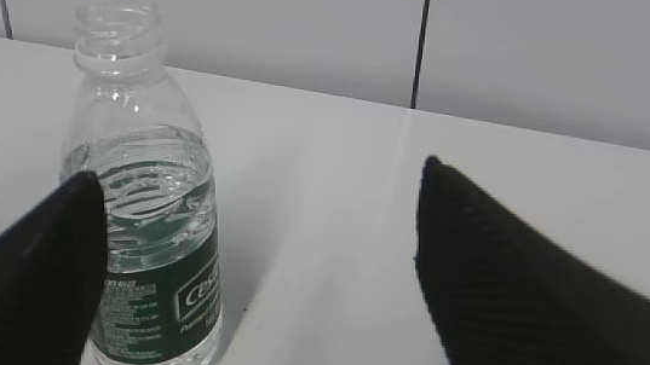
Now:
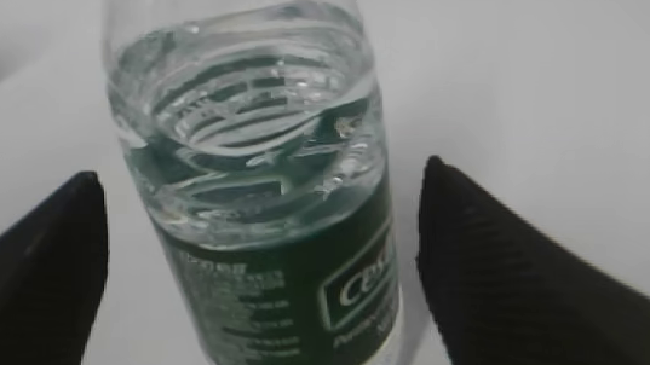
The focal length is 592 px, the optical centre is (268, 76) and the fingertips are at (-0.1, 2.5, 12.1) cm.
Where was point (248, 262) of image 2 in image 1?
[137, 279]
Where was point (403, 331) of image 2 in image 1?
[223, 325]
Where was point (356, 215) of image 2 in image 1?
[196, 253]
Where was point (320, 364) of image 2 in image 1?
[171, 344]
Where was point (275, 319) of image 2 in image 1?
[148, 315]
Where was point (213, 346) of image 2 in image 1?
[107, 338]
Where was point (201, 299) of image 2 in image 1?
[104, 306]
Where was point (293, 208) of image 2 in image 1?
[161, 248]
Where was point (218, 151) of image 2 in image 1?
[121, 217]
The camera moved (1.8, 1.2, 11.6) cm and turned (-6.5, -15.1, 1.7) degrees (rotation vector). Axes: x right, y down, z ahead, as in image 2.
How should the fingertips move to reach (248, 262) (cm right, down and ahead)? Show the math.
In image 1: (137, 279)
Lens distortion: too large to triangulate
Estimated depth ≈ 12.6 cm
Right of the camera = (x - centre x) * depth / focal length = (248 - 268) * 12.6 / 592 = -0.4 cm
Down from the camera = (y - centre y) * depth / focal length = (262 - 76) * 12.6 / 592 = 4.0 cm
Offset = (right, down, depth) - fingertips = (-0.4, 4.0, 12.6) - (-0.1, 2.5, 12.1) = (-0.3, 1.5, 0.5) cm
Would the fingertips close on that exact spot? maybe
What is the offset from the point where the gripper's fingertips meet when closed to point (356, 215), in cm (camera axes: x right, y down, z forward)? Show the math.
In image 1: (196, 253)
Lens distortion: small, but the shift is too small to rely on once the turn is undone
Estimated depth ≈ 12.8 cm
Right of the camera = (x - centre x) * depth / focal length = (356 - 268) * 12.8 / 592 = 1.9 cm
Down from the camera = (y - centre y) * depth / focal length = (215 - 76) * 12.8 / 592 = 3.0 cm
Offset = (right, down, depth) - fingertips = (1.9, 3.0, 12.8) - (-0.1, 2.5, 12.1) = (2.0, 0.5, 0.7) cm
Would the fingertips close on that exact spot? maybe
